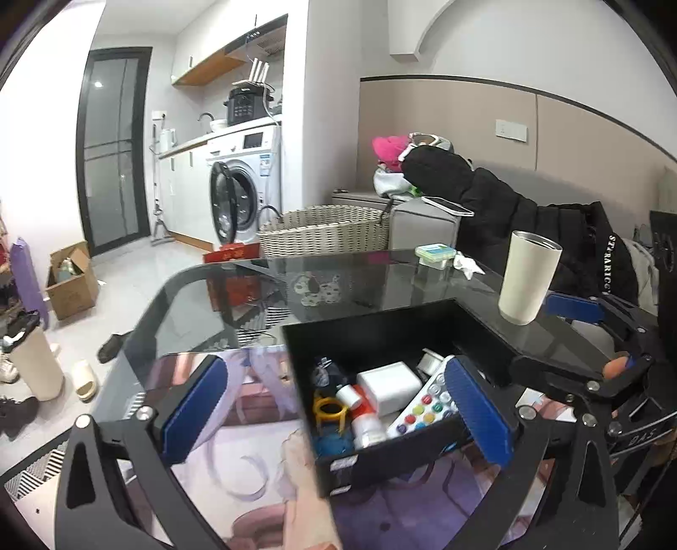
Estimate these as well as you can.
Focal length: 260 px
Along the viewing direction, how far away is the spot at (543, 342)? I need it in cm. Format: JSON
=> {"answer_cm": 28.0}
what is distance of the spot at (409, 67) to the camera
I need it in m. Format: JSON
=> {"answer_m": 1.080}
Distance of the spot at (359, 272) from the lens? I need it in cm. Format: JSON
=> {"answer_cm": 48.8}
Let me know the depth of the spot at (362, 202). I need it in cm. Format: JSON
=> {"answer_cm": 114.6}
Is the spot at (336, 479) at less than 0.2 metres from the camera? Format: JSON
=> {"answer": true}
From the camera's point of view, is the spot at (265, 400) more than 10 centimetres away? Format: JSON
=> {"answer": true}
